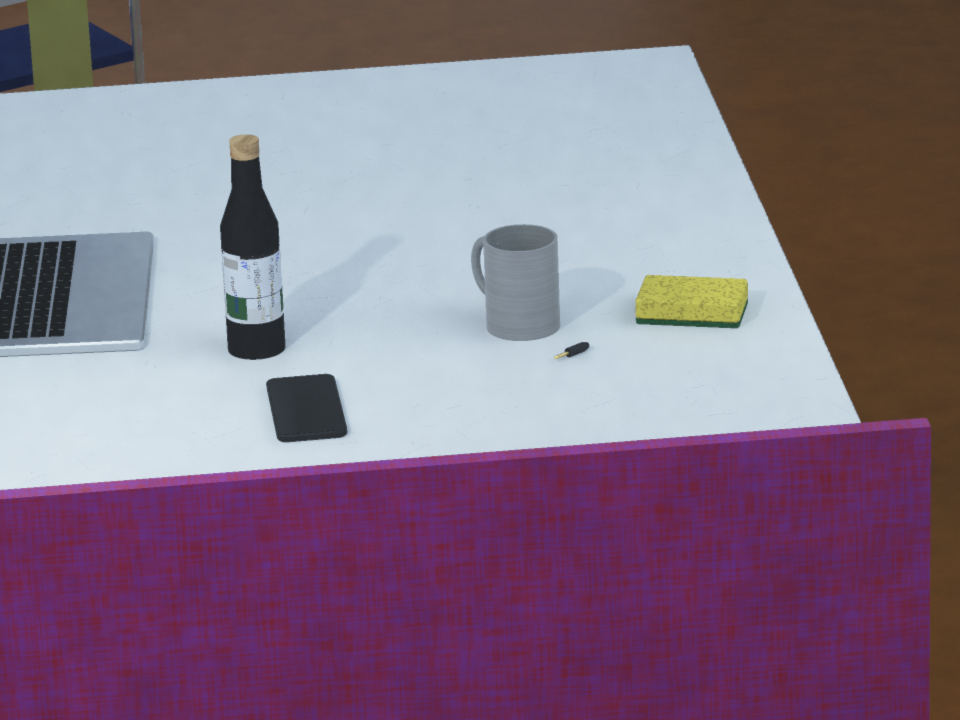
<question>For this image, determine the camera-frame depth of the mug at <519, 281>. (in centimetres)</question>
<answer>Its depth is about 456cm.</answer>
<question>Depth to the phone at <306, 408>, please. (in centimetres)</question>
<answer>Around 443cm.</answer>
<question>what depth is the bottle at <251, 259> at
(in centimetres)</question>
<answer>About 452cm.</answer>
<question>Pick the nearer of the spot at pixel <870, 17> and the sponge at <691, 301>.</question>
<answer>The sponge at <691, 301>, by the look of it.</answer>
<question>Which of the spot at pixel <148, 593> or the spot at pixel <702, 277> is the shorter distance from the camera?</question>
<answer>The nearer one is the spot at pixel <148, 593>.</answer>
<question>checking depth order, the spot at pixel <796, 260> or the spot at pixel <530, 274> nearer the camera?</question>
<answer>The spot at pixel <530, 274> is closest.</answer>
